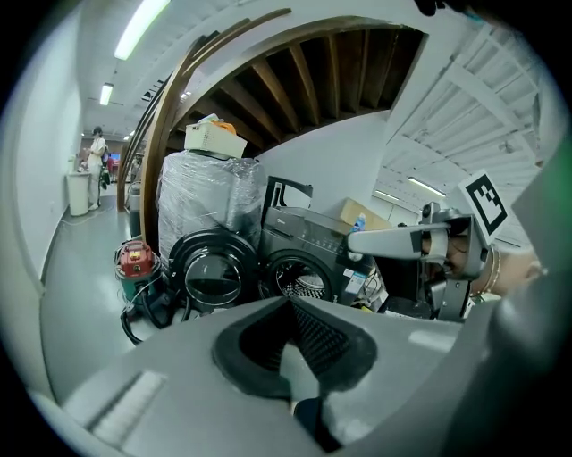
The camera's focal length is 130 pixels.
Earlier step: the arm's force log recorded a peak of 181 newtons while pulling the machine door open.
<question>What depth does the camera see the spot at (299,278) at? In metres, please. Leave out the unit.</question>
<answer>1.159</answer>
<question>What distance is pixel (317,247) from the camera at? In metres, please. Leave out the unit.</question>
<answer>0.612</answer>
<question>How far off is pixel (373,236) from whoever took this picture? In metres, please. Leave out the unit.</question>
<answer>0.125</answer>
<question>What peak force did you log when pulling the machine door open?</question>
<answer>The logged peak force was 181 newtons.</answer>
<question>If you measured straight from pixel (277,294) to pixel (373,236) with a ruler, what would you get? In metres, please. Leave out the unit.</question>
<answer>0.812</answer>
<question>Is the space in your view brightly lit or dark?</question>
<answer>Brightly lit</answer>
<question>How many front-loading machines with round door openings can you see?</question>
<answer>There are two front-loading machines.</answer>
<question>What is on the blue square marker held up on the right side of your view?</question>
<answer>The marker is black and white, not blue.</answer>
